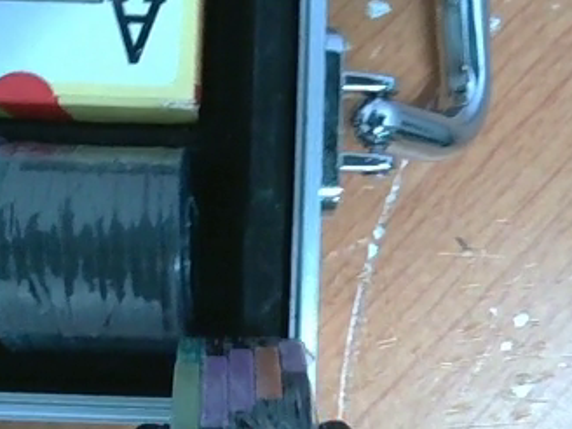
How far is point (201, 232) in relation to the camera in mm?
127

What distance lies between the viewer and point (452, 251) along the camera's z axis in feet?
0.512

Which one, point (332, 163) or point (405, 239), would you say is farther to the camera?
point (405, 239)

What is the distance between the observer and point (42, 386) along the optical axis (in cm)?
11.8

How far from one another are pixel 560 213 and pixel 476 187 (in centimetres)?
2.0

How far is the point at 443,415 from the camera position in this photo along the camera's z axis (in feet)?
0.503

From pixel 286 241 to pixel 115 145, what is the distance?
40 millimetres

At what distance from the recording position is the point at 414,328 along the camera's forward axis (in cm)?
15.4

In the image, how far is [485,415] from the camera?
15.4 cm

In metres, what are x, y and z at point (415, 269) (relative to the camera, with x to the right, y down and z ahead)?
(0.029, 0.012, 0.155)

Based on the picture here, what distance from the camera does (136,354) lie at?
11.9 cm

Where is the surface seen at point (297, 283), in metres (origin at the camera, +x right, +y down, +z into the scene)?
(0.002, 0.012, 0.119)

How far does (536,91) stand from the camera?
0.524ft

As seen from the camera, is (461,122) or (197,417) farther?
(461,122)

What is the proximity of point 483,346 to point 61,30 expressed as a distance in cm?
11.1

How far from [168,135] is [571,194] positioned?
0.092m

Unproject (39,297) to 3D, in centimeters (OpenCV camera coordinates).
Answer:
(-4.1, 1.4, 10.9)

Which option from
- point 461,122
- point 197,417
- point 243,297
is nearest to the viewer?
point 197,417

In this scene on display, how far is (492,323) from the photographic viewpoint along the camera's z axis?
15.6 cm

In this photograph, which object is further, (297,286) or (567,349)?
(567,349)

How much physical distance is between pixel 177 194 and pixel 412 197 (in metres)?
0.062

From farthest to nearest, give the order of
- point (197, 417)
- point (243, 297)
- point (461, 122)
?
point (461, 122), point (243, 297), point (197, 417)
